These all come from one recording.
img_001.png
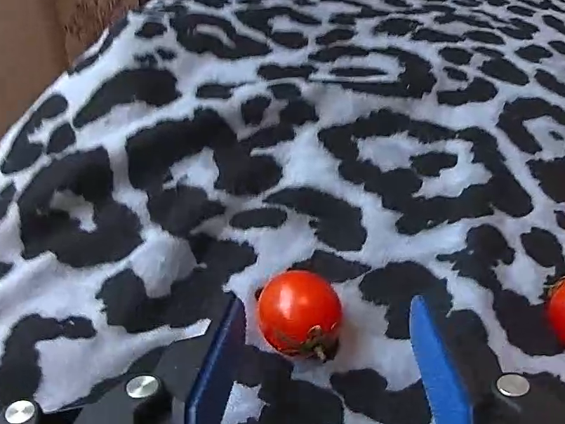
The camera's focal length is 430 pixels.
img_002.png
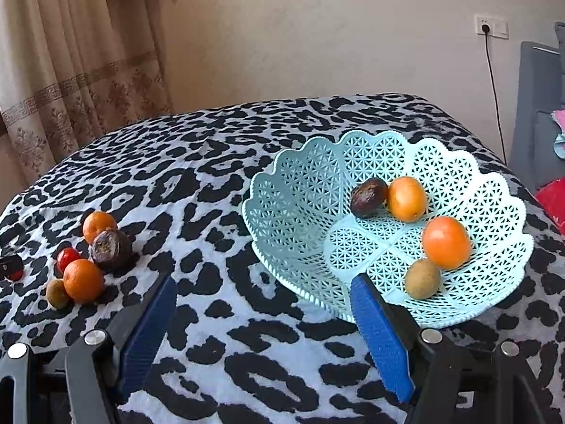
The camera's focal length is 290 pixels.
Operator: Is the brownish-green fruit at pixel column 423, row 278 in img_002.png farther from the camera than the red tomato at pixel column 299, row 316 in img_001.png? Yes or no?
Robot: Yes.
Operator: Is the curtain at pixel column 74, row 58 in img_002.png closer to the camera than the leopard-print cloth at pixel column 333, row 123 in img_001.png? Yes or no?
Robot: No.
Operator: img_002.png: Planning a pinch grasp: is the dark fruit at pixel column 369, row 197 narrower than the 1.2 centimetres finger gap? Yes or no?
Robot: No.
